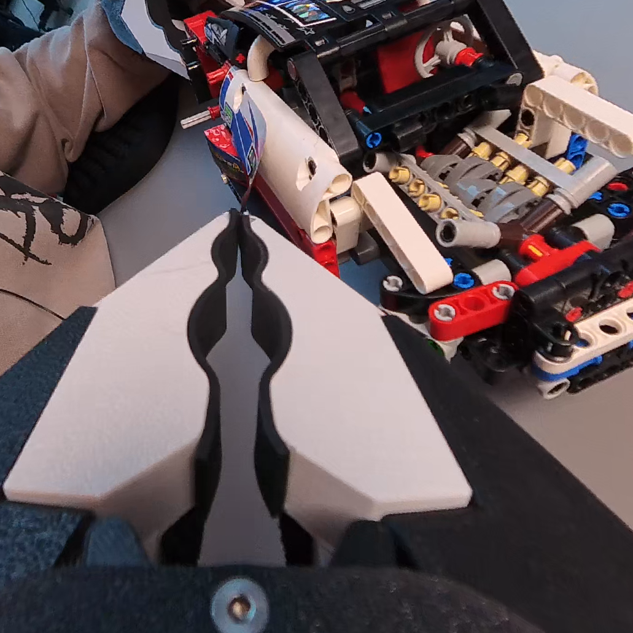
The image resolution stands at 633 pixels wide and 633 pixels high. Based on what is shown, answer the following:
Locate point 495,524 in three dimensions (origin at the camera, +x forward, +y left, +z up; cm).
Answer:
(6.8, -2.1, -2.5)

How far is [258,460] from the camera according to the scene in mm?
84

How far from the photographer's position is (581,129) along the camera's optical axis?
147 millimetres

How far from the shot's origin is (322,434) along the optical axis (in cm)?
7.5

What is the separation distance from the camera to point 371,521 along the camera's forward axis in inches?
2.60

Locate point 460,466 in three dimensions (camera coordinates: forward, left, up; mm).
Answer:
(74, -19, -20)

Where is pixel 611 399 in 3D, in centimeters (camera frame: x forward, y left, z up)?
(17.3, -8.9, -2.4)

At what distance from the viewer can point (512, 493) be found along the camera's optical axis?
0.236 feet

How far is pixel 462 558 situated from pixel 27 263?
0.382 m

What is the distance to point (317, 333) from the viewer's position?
92 mm

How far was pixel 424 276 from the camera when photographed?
13.6 cm

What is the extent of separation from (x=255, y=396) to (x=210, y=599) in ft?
0.693

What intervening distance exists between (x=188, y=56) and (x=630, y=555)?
0.898 feet

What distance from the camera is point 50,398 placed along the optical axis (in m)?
0.073

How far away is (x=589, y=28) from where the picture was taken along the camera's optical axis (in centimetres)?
21.2
